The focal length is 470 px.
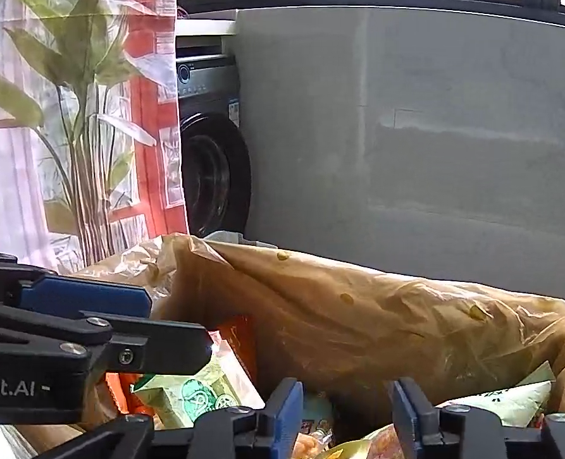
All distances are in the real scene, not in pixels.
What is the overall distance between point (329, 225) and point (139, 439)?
145.4 cm

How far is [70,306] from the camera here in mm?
181

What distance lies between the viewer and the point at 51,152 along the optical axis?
0.610 metres

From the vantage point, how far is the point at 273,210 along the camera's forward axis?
1583mm

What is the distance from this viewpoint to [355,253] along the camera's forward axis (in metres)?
1.518

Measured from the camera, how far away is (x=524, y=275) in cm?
129.7

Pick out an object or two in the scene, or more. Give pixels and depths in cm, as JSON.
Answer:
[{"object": "washing machine", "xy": [212, 153], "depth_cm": 129.4}]

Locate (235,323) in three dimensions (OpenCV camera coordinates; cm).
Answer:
(-3.4, 6.6, 33.2)

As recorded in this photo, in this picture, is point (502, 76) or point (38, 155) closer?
point (38, 155)

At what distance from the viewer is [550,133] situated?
3.705ft

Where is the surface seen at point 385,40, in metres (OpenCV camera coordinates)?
(0.277, -0.543, 1.246)

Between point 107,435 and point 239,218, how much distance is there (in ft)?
4.470

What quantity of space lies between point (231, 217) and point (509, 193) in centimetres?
81.8

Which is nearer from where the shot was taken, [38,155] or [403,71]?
[38,155]

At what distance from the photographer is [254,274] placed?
0.331 metres

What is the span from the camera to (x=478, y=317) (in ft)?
0.840

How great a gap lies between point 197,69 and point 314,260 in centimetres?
105.8

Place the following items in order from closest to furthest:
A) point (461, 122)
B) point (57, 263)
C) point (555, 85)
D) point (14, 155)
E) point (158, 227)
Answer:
point (14, 155), point (57, 263), point (158, 227), point (555, 85), point (461, 122)
